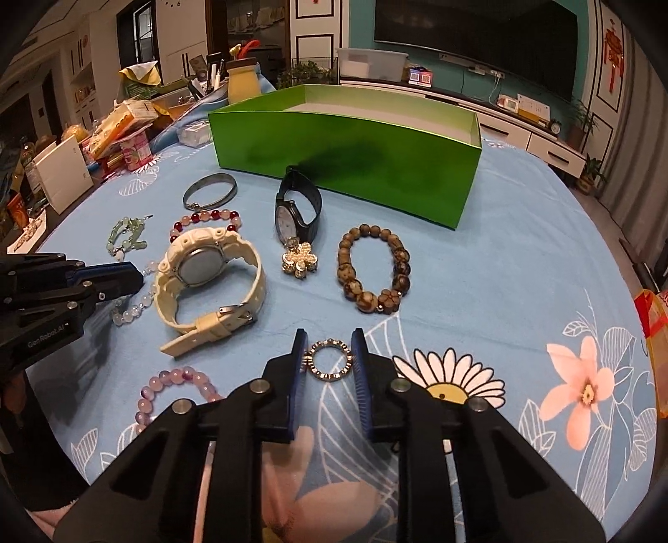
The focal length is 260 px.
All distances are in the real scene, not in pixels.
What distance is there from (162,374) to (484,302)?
0.652 feet

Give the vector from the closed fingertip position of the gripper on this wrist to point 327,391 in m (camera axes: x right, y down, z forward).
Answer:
(-0.003, 0.021, -0.015)

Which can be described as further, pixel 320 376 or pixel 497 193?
pixel 497 193

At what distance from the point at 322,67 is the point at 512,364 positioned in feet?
7.254

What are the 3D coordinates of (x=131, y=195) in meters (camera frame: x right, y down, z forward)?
(-0.265, -0.101, 0.256)

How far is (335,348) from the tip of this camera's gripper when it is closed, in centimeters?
0.4

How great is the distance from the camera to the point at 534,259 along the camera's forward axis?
0.175m

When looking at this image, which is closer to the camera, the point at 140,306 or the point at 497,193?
the point at 140,306

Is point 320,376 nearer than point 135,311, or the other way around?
point 320,376

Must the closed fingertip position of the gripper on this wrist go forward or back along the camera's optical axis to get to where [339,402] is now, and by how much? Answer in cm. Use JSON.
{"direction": "back", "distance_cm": 1.9}

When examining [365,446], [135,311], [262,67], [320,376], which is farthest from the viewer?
[262,67]

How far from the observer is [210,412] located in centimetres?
6.9

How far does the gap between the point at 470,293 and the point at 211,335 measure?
0.522ft

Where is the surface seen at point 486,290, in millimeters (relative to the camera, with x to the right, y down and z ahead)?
(108, 13, 154)

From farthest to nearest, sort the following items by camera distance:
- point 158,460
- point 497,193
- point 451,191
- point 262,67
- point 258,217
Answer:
point 262,67
point 497,193
point 258,217
point 451,191
point 158,460

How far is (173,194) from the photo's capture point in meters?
0.244

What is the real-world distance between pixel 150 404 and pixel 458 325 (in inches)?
7.14

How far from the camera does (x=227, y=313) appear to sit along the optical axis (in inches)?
4.72

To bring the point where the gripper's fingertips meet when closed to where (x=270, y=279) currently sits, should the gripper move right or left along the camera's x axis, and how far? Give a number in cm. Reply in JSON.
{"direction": "left", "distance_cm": 3.9}

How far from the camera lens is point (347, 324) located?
0.139 m

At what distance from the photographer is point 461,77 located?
1.376 m

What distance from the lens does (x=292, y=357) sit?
0.330ft

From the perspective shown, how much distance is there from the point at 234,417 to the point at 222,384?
0.193 feet

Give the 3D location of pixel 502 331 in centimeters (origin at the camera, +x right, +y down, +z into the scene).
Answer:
(10.8, 3.8, 13.1)

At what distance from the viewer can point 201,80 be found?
452mm

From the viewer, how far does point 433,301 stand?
14.8 centimetres

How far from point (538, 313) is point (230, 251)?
21.5cm
